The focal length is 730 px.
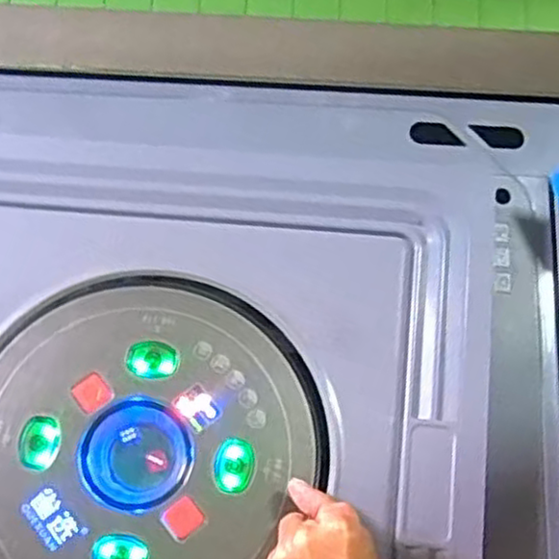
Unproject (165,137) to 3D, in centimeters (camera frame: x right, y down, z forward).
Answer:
(-8.1, -10.0, 53.2)

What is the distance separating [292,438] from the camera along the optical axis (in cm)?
46.2

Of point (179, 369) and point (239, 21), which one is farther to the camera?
point (239, 21)

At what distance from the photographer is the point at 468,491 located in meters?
0.433

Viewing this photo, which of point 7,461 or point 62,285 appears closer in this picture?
point 7,461

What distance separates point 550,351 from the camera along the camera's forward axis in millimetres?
498

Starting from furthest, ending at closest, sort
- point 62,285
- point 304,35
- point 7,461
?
point 304,35, point 62,285, point 7,461

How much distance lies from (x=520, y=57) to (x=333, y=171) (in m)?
0.175

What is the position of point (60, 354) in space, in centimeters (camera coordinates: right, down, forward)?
(-14.5, 5.0, 48.2)

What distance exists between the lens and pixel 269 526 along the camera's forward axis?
1.459 ft

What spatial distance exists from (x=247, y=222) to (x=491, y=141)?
0.639 ft

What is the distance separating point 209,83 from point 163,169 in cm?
8.3

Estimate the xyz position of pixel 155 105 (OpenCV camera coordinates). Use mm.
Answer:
(-90, -126, 550)

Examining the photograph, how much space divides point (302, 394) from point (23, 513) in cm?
19.0

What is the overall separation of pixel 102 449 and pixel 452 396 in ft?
0.745

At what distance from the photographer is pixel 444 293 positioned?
490 mm

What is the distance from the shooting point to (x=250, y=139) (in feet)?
1.760

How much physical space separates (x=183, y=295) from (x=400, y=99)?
223 mm

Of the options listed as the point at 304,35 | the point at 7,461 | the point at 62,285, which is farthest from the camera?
the point at 304,35

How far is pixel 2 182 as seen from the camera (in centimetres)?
52.9

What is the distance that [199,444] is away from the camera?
465 millimetres

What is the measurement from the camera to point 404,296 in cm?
49.0
